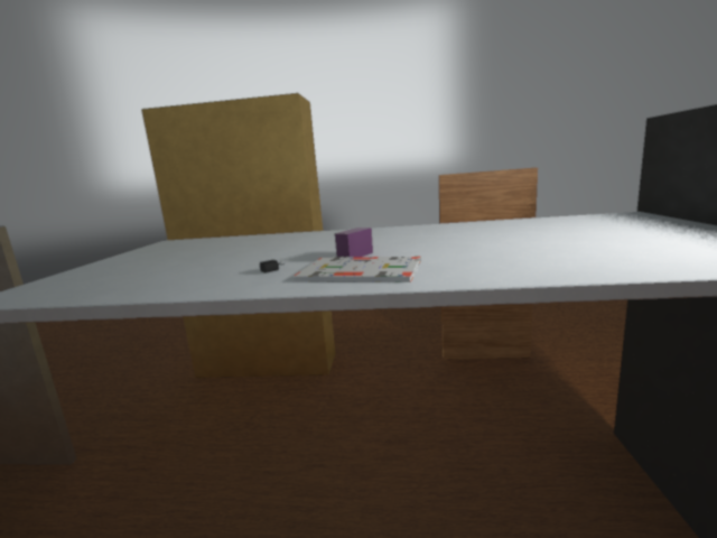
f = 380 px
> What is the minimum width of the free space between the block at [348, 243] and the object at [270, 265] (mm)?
130
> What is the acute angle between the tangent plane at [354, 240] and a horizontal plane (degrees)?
90
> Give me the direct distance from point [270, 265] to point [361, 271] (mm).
226
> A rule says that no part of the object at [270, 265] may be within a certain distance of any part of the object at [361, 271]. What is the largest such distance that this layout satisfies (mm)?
66
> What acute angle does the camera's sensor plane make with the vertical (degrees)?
14
